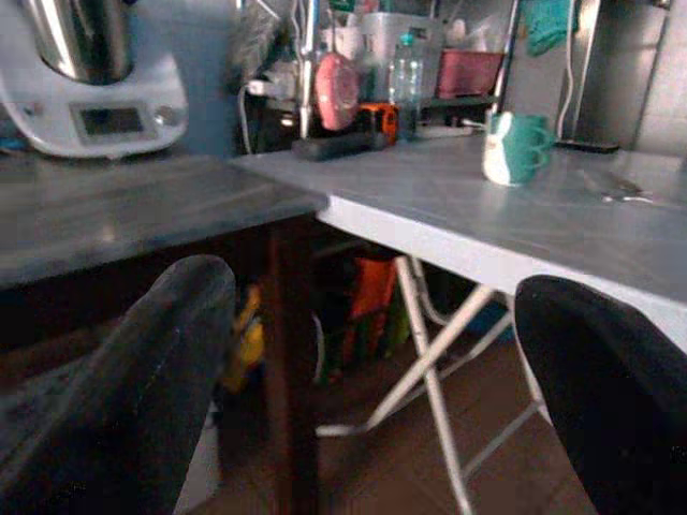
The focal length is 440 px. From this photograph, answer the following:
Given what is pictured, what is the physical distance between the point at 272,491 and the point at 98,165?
0.72 meters

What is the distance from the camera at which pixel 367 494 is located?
3.004 ft

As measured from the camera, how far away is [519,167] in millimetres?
590

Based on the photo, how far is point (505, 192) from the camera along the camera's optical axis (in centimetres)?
57.8

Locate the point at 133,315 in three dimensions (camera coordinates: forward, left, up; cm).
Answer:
(7.1, 3.5, -0.9)

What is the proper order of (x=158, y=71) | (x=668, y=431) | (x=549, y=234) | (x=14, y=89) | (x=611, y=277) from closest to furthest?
1. (x=668, y=431)
2. (x=611, y=277)
3. (x=549, y=234)
4. (x=14, y=89)
5. (x=158, y=71)

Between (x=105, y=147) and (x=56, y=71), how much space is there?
0.522 feet

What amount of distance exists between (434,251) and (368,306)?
0.72 m

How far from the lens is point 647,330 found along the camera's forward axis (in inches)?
2.78

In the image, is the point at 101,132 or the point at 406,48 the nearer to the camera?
the point at 101,132

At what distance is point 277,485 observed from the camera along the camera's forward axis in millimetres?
789

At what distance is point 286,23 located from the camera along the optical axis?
92.9cm

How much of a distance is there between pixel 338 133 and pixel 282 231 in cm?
41.0

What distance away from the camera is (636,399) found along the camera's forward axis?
64mm

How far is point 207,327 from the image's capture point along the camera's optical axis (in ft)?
0.27

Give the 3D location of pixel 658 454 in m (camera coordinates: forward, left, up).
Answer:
(0.060, -0.043, -0.027)

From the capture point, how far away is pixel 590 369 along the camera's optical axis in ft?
0.24

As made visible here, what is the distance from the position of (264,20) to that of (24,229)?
710 millimetres

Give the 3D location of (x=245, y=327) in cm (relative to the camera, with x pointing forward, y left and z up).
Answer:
(93.1, 22.1, -14.9)

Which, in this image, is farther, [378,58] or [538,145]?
[378,58]

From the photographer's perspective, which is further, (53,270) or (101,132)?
(101,132)

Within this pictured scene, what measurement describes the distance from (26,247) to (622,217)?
62.8cm

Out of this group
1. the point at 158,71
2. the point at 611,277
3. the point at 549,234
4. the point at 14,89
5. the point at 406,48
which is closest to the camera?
the point at 611,277
